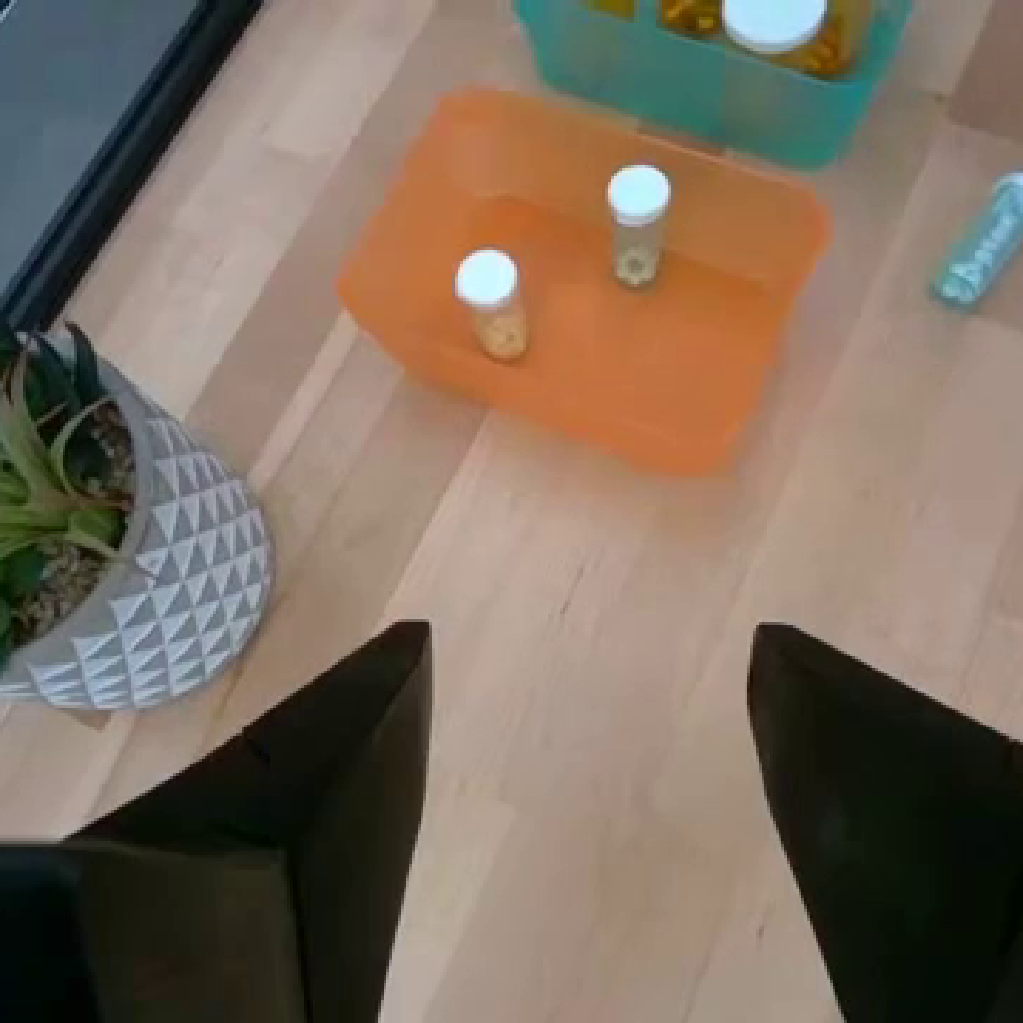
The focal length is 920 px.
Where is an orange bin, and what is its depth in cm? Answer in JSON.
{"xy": [640, 373], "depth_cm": 44.3}
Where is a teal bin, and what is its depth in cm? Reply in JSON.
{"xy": [785, 115], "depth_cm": 43.3}
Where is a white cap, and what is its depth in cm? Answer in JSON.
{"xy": [640, 188], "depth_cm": 39.9}
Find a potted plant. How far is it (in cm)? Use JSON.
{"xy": [26, 535], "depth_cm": 29.5}
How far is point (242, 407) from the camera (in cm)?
46.3
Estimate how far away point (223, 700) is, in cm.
42.2
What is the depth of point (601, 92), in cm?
48.0
